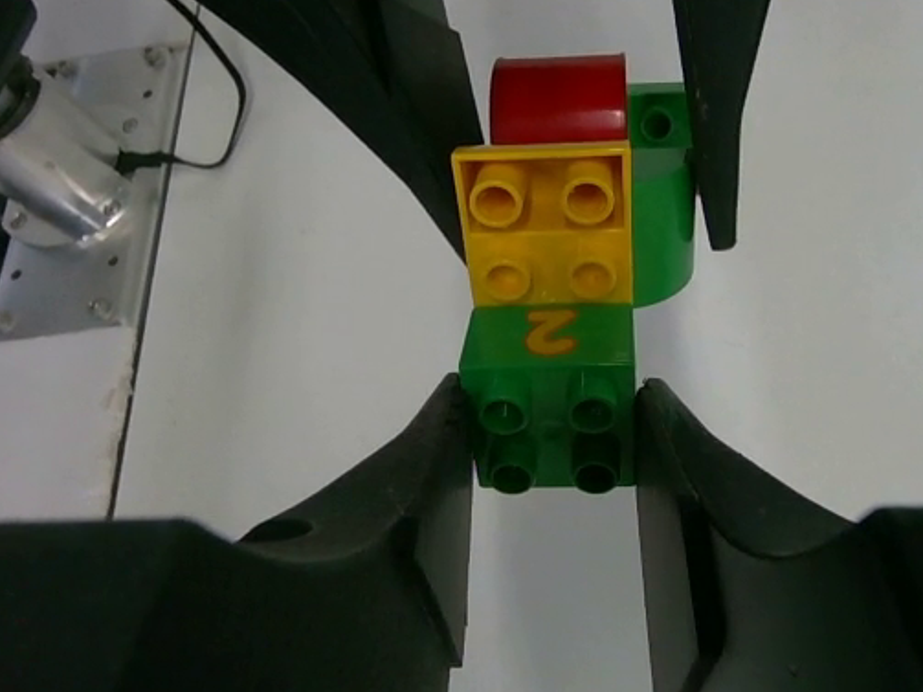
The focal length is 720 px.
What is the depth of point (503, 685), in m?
0.30
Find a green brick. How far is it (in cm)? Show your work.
Pixel: (551, 423)
Edge pixels: (547, 307), (547, 485)
Size in pixels = 485 − 307 = 178 px
Real size ≈ 3.5 cm
Distance from the camera = focal length × real size / size in pixels = 720 × 3.5 / 178 = 14.2 cm
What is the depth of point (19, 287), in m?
0.41
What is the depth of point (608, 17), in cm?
44.6
